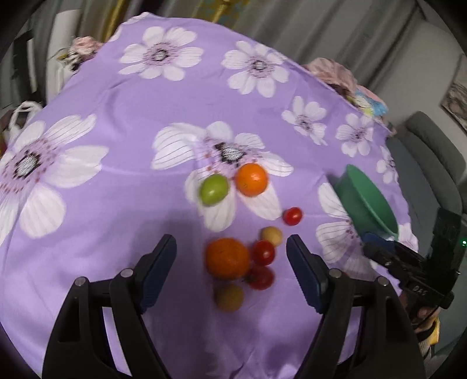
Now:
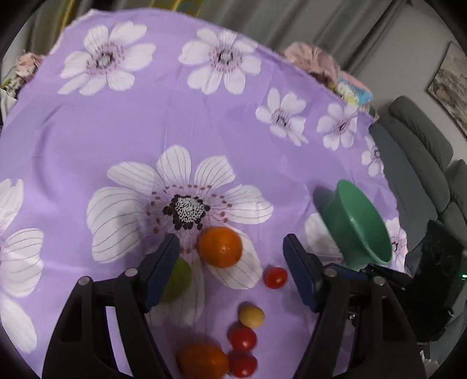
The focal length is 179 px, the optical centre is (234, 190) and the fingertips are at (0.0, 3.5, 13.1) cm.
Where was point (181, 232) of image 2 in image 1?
[224, 164]
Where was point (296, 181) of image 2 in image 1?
[314, 164]
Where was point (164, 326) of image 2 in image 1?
[200, 222]
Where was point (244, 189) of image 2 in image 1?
[271, 154]
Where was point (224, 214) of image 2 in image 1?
[256, 161]
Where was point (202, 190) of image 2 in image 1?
[240, 146]
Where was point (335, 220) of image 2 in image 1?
[345, 192]
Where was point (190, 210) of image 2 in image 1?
[232, 151]
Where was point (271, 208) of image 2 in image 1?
[291, 168]
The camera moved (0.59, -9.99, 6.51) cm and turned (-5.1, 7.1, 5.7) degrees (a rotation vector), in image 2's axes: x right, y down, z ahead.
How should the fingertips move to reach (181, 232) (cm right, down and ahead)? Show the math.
Same point in image 1: (224, 164)
Lens distortion: small
With the camera's turn undone = (224, 164) rotated by (5.1, -7.1, -5.7) degrees = (198, 149)
Shift in y = 149 - 232 = -83 px
Pixels from centre = 149 - 190 = -41 px
Depth = (focal length × move down - pixels from centre × move ahead) / shift = (179 × (-9.99) - (-41) × 6.51) / (-83) = (-1788.21 - (-266.91)) / (-83) = -1521.3 / (-83) = 18.3 cm
Right of the camera ≈ -5.6 cm
Down from the camera ≈ 4.5 cm
Offset = (right, down, depth) - fingertips = (-5.6, 4.5, 18.3) - (0.0, 3.5, 13.1) = (-5.6, 1.0, 5.2) cm
Would the fingertips close on that exact spot? no
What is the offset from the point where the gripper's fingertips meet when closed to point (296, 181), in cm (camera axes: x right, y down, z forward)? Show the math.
Same point in image 1: (314, 164)
Lens distortion: too large to triangulate
Estimated depth ≈ 34.9 cm
Right of the camera ≈ 12.7 cm
Down from the camera ≈ -1.9 cm
Offset = (right, down, depth) - fingertips = (12.7, -1.9, 34.9) - (0.0, 3.5, 13.1) = (12.7, -5.4, 21.8) cm
Would the fingertips close on that exact spot? no
